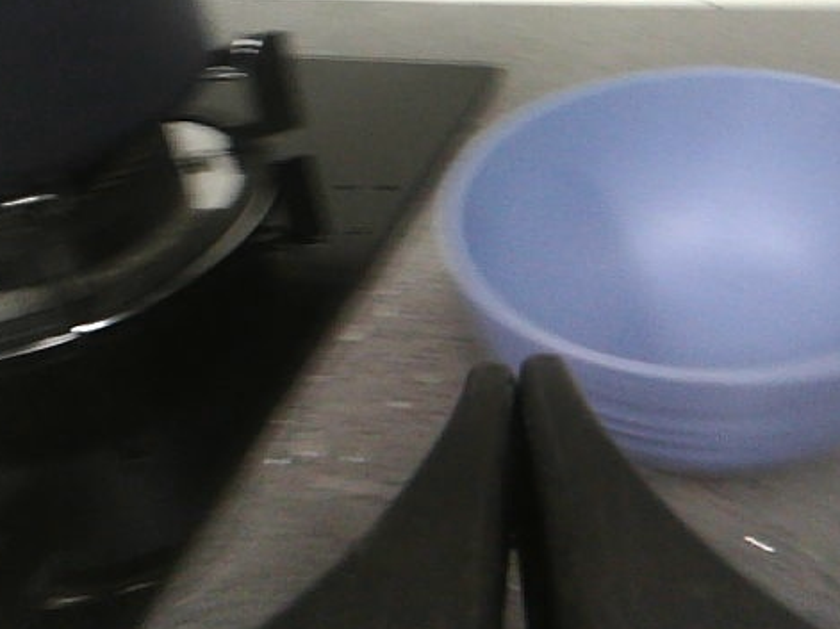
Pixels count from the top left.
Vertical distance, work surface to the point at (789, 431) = 5 centimeters.
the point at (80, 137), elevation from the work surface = 8 centimeters.
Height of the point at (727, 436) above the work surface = 5 centimeters.
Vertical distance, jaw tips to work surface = 12 centimeters.
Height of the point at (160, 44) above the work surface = 9 centimeters.
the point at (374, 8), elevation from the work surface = 0 centimeters.
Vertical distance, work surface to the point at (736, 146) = 5 centimeters.
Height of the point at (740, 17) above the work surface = 0 centimeters.
